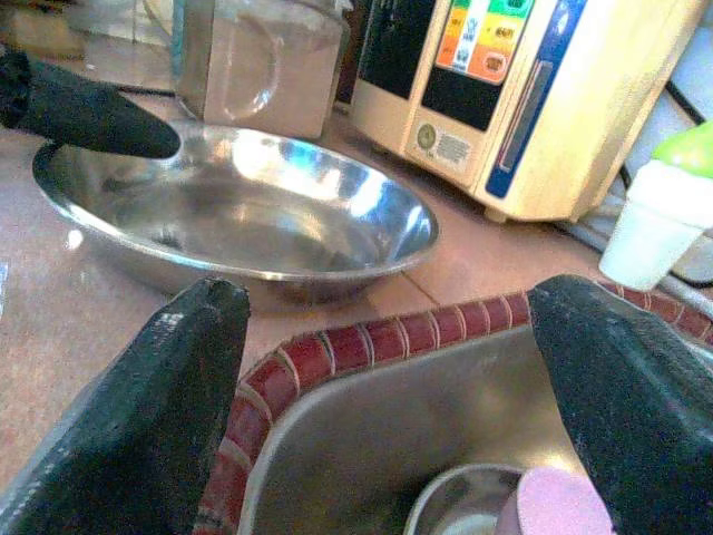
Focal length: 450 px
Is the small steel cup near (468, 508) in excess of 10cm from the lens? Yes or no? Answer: Yes.
